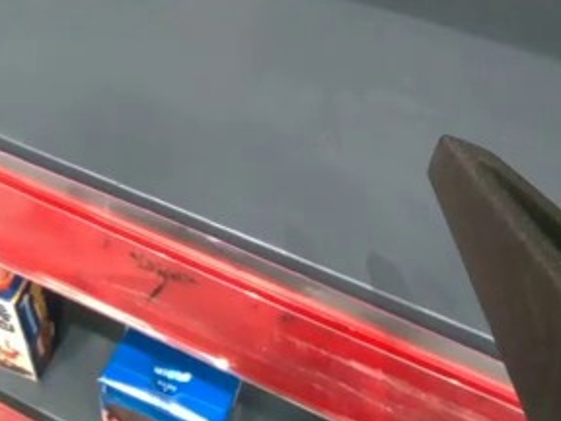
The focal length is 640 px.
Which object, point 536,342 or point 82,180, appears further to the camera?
point 82,180

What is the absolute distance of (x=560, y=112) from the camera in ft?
0.978

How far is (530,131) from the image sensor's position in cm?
28.8

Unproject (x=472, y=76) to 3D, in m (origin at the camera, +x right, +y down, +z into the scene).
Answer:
(0.082, -0.060, 0.300)

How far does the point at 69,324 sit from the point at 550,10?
429 mm

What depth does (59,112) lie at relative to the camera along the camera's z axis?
0.241m

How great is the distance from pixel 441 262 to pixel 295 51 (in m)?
0.111

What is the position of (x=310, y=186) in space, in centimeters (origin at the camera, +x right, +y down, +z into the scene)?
(1.0, -1.0, 24.9)

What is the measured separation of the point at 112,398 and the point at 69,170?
252 millimetres

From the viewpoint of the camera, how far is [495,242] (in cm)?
11.3

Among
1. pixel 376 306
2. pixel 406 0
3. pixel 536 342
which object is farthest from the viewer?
pixel 406 0

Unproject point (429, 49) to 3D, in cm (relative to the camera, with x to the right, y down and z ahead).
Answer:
(6.6, -7.4, 30.5)

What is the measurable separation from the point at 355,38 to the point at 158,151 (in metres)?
0.114

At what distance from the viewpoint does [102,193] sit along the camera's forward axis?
233mm

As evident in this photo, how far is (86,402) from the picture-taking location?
20.14 inches

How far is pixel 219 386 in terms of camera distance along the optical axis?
1.404 feet

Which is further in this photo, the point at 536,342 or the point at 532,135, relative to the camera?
the point at 532,135

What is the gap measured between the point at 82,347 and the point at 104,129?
0.347m

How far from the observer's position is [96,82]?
25.3 centimetres

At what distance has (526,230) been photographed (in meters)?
0.107

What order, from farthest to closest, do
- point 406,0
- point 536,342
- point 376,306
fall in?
point 406,0 → point 376,306 → point 536,342

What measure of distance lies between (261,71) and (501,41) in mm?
117

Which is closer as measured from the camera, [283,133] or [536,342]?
[536,342]
